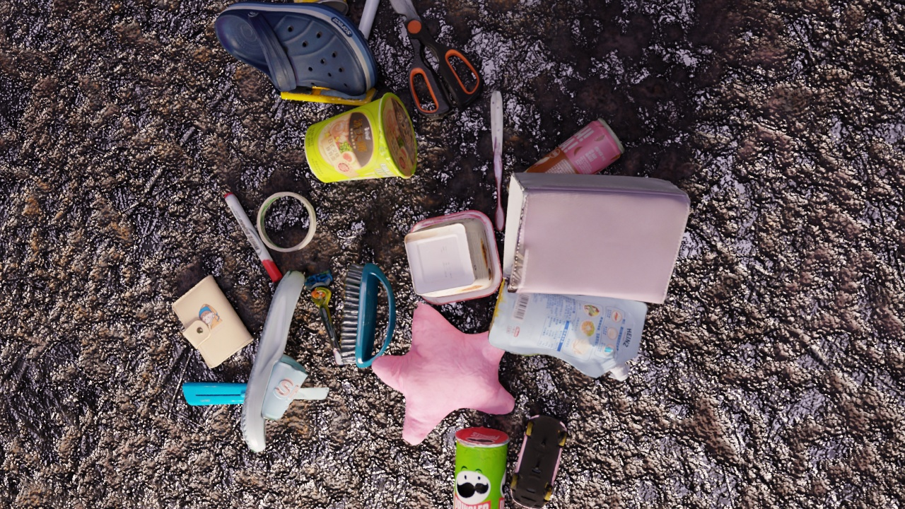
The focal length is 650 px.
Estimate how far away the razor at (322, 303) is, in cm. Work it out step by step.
Edges: (326, 271), (338, 365)
Real span parallel to the image plane ≈ 13.3 cm
Apparent span = sqrt((338 - 326)^2 + (365 - 271)^2) = 95 px
Depth = focal length * real span / apparent span = 650 * 13.3 / 95 = 91.0 cm
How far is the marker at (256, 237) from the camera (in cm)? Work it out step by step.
Edges: (226, 192), (278, 281)
Real span parallel to the image plane ≈ 14.8 cm
Apparent span = sqrt((278 - 226)^2 + (281 - 192)^2) = 103 px
Depth = focal length * real span / apparent span = 650 * 14.8 / 103 = 93.4 cm
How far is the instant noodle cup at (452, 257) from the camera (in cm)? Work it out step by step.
Edges: (409, 266), (497, 248)
Real span parallel to the image plane ≈ 11.5 cm
Apparent span = sqrt((497 - 409)^2 + (266 - 248)^2) = 90 px
Depth = focal length * real span / apparent span = 650 * 11.5 / 90 = 83.1 cm
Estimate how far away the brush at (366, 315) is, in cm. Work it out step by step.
Edges: (373, 263), (363, 368)
Real span parallel to the image plane ≈ 14.3 cm
Apparent span = sqrt((373 - 363)^2 + (368 - 263)^2) = 105 px
Depth = focal length * real span / apparent span = 650 * 14.3 / 105 = 88.5 cm
